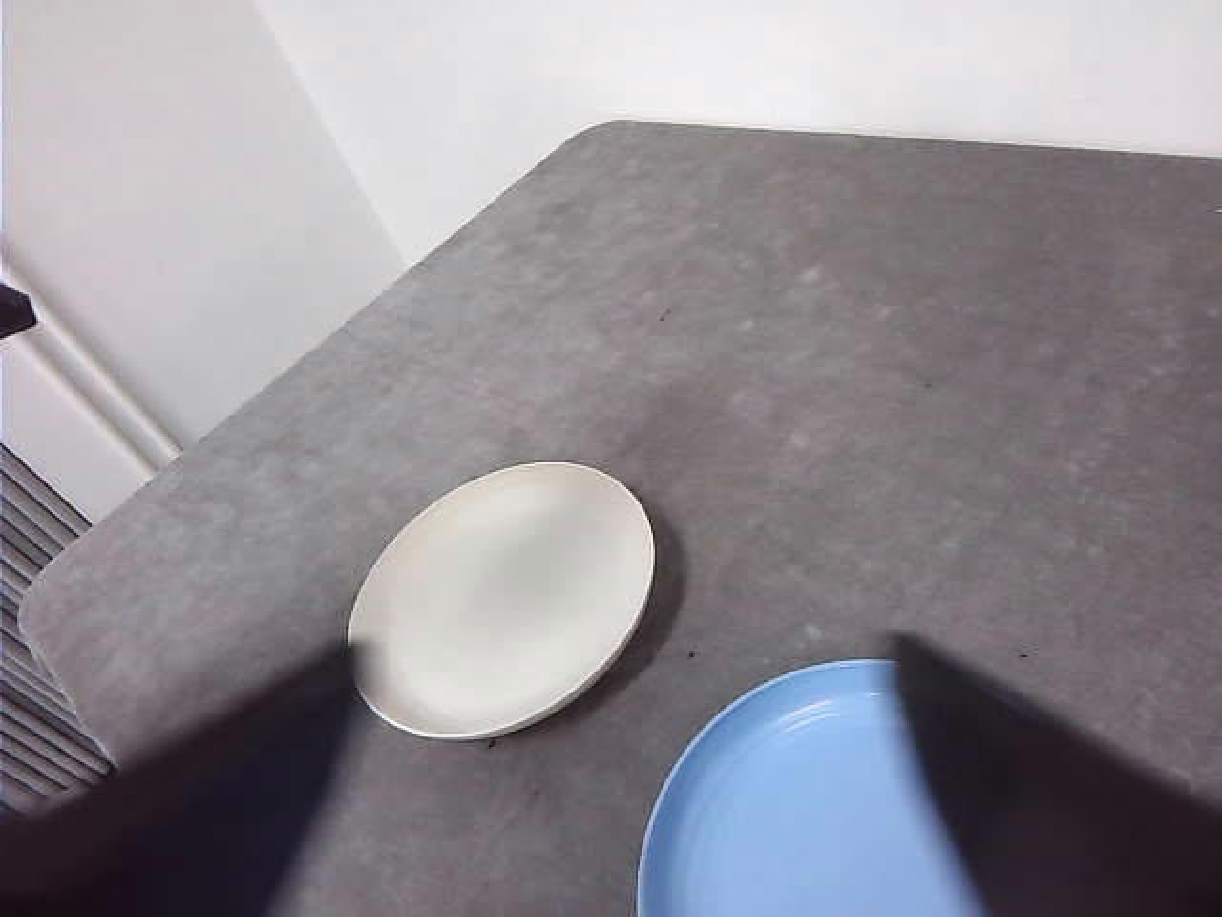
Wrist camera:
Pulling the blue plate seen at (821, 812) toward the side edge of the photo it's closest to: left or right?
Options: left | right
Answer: right
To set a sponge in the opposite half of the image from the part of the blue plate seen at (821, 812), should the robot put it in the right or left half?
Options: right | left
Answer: left
